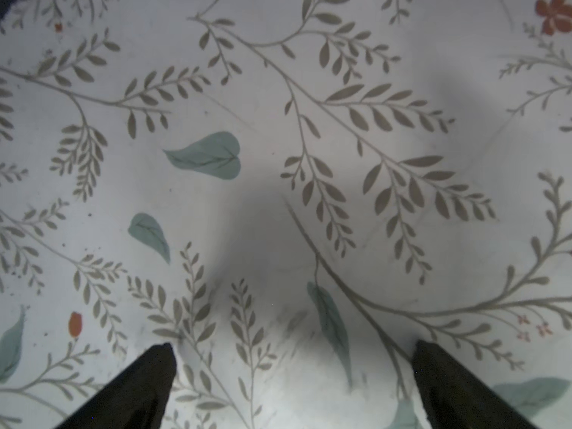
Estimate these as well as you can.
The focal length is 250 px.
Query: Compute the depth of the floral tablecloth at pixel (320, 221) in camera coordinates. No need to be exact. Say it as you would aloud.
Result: Ten centimetres.
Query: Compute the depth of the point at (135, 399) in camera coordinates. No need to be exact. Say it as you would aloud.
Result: Eight centimetres.
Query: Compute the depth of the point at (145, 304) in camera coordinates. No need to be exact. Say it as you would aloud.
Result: Eleven centimetres.
